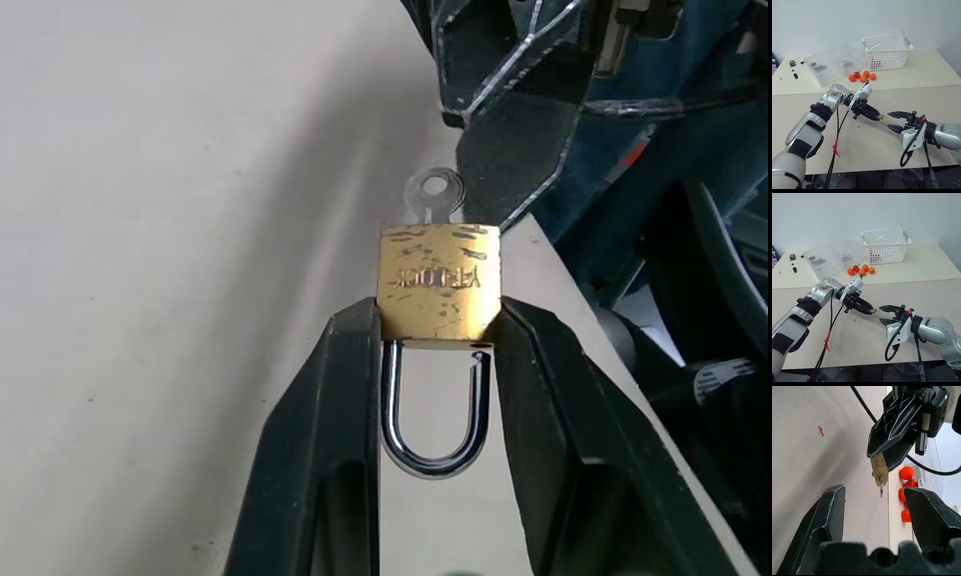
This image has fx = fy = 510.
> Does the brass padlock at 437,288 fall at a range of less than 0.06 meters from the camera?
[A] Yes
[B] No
[B]
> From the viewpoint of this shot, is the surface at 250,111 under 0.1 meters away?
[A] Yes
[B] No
[B]
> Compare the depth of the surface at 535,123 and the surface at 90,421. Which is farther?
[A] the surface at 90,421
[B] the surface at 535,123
[A]
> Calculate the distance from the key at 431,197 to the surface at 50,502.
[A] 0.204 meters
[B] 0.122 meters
[B]
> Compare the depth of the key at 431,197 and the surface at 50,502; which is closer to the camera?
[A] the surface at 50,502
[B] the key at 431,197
[B]
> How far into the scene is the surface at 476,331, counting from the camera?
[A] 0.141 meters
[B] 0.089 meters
[B]
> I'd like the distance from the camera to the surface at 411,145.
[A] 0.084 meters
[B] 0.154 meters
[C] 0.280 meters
[C]
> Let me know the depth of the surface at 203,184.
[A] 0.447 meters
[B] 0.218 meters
[B]
